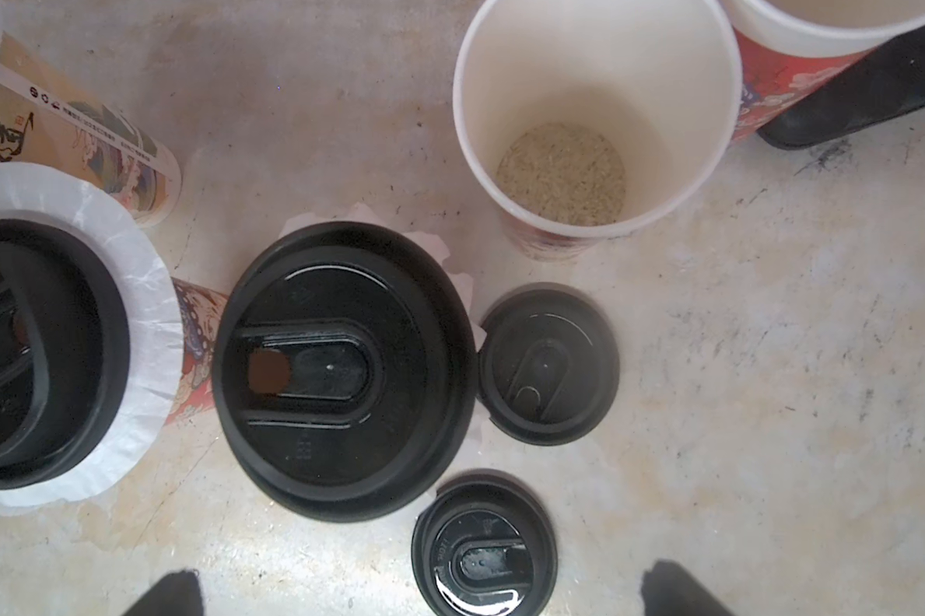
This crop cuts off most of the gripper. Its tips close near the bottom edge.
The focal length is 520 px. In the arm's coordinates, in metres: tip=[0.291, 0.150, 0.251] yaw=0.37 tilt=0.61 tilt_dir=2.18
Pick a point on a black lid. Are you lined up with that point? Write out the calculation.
Black lid: at (548, 358)
Going straight down, the gripper lands at: (481, 452)
Offset right in the image ≈ 0.041 m
Offset up in the image ≈ 0.055 m
Image right, in the arm's axes = (cos(yaw), sin(yaw)) = (cos(0.37), sin(0.37)) = (0.932, 0.362)
Image up, in the arm's axes = (-sin(yaw), cos(yaw)) = (-0.362, 0.932)
Move = offset right × image right + offset up × image up = 0.041 × (0.932, 0.362) + 0.055 × (-0.362, 0.932) = (0.018, 0.066) m
Target = tip + move = (0.291, 0.150) + (0.018, 0.066) = (0.309, 0.216) m
Distance to move = √(0.018² + 0.066²) = 0.068 m
Lined up (within 0.02 m)? 0.068 ≥ 0.02, so no
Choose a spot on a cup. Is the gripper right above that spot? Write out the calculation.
Cup: at (600, 43)
Going straight down, the gripper lands at: (481, 452)
Offset right in the image ≈ 0.052 m
Offset up in the image ≈ 0.159 m
Image right, in the arm's axes = (cos(yaw), sin(yaw)) = (cos(0.37), sin(0.37)) = (0.932, 0.362)
Image up, in the arm's axes = (-sin(yaw), cos(yaw)) = (-0.362, 0.932)
Move = offset right × image right + offset up × image up = 0.052 × (0.932, 0.362) + 0.159 × (-0.362, 0.932) = (-0.009, 0.167) m
Target = tip + move = (0.291, 0.150) + (-0.009, 0.167) = (0.282, 0.317) m
Distance to move = √((-0.009)² + 0.167²) = 0.167 m
Lined up (within 0.02 m)? 0.167 ≥ 0.02, so no
